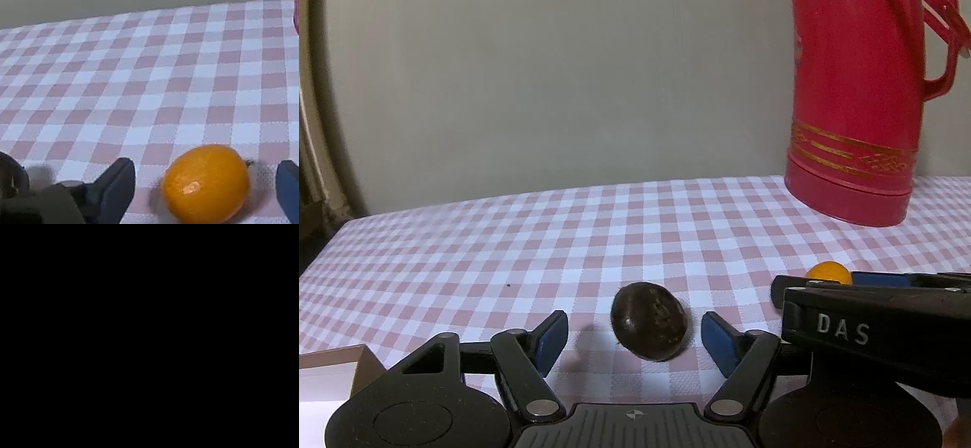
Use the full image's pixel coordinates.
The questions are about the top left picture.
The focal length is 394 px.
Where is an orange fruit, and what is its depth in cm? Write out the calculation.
Position in the image: (207, 194)
Opposite edges: (179, 155), (235, 216)
Size in pixels = √((235 - 179)² + (216 - 155)²) = 83 px
Physical size ≈ 3.2 cm
Distance = focal length × physical size / size in pixels = 394 × 3.2 / 83 = 15.2 cm
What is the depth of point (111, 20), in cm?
33.3
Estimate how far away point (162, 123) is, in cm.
21.2
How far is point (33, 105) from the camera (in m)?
0.245
